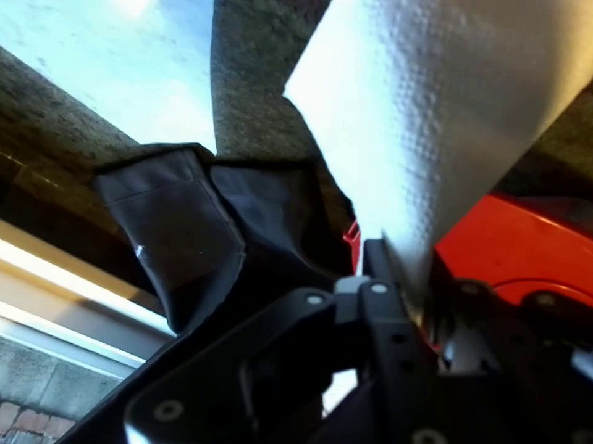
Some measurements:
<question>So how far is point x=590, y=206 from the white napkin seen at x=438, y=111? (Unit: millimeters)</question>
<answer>About 226 mm.</answer>
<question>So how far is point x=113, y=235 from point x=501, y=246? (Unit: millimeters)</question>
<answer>About 388 mm.</answer>
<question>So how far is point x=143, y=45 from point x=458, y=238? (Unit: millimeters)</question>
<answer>About 217 mm.</answer>
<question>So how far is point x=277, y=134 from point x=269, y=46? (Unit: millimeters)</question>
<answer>About 68 mm.</answer>
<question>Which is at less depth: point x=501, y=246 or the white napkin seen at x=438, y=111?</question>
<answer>The white napkin seen at x=438, y=111.</answer>
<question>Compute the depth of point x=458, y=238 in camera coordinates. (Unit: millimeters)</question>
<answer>About 234 mm.</answer>
